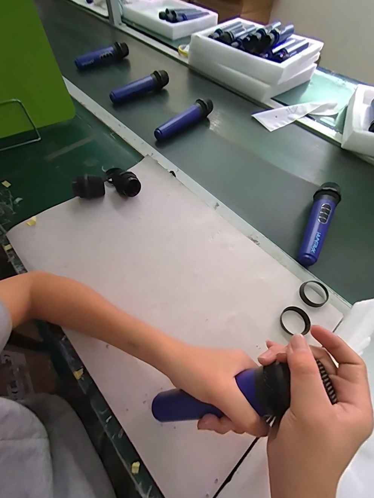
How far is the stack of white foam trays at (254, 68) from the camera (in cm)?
77.7
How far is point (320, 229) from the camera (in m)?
0.42
